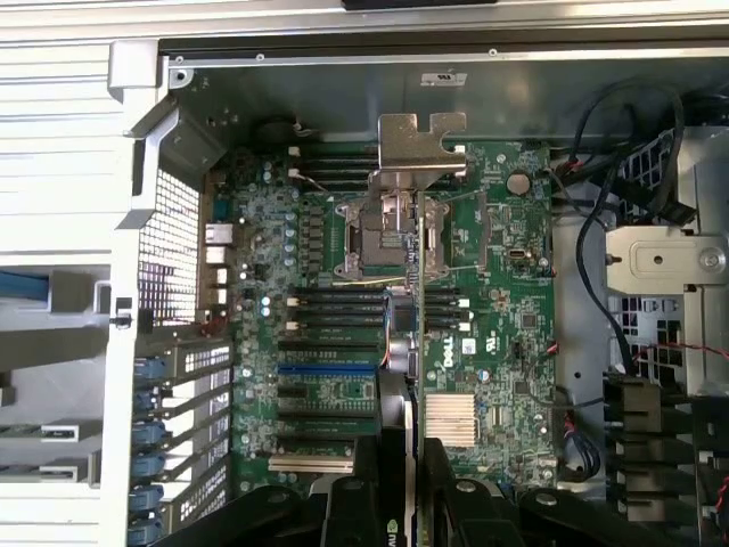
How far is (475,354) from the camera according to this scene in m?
0.388

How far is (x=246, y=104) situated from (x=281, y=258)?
13.4 cm

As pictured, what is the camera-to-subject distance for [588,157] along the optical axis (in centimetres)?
40.2

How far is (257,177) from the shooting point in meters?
0.416

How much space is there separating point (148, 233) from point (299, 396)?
193 millimetres

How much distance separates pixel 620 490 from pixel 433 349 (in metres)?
0.168

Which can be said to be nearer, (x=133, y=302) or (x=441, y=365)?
(x=133, y=302)

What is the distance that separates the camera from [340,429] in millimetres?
393

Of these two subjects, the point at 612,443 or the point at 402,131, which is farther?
the point at 612,443

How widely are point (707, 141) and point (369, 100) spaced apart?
0.801ft

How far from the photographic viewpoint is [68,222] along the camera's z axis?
0.445 meters

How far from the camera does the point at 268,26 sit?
0.437 m

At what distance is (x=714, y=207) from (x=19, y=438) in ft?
1.950

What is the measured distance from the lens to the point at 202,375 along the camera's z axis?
339mm

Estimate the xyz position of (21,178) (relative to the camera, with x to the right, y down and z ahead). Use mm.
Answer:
(-349, -102, 451)

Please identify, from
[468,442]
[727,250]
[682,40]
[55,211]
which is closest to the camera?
[682,40]

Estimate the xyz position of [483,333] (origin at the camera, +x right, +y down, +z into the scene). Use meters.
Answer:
(0.104, 0.047, 0.389)

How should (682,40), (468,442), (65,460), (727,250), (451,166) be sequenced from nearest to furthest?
1. (451,166)
2. (682,40)
3. (727,250)
4. (468,442)
5. (65,460)

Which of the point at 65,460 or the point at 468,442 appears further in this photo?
the point at 65,460

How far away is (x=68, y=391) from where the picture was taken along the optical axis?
42.6cm

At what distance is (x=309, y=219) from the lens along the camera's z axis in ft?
1.342

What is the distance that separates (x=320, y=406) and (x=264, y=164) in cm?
22.4

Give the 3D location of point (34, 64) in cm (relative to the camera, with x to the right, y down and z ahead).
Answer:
(-33.9, -22.1, 45.7)
